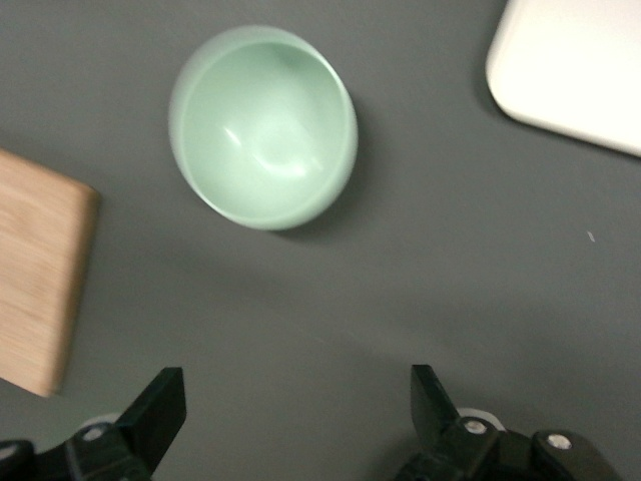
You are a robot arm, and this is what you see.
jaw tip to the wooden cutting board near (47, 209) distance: 34.5cm
